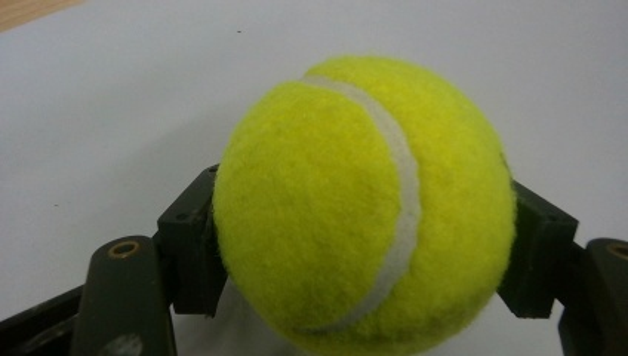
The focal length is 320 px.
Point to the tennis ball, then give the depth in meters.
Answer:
(363,206), 0.041 meters

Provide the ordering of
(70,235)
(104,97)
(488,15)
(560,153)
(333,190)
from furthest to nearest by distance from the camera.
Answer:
(488,15) → (560,153) → (104,97) → (70,235) → (333,190)

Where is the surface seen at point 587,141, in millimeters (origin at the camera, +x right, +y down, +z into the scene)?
(134, -18, 156)

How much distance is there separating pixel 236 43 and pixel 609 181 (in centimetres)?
18.5

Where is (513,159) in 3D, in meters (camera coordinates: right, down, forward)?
(0.091, -0.009, 0.146)

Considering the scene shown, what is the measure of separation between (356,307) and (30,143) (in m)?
0.137

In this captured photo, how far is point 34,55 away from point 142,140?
0.062 metres

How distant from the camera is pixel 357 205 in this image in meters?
0.042

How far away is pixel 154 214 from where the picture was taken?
11.4cm

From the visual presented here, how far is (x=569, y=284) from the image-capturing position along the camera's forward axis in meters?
0.070

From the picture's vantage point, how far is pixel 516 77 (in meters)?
0.167

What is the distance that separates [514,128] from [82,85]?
19.3 cm

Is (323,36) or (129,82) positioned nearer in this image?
(129,82)

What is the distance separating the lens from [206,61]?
14.3 cm

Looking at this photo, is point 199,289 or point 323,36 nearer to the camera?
point 199,289

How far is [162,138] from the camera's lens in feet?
0.413

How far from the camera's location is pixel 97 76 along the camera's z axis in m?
0.133

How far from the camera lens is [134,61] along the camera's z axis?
138 millimetres
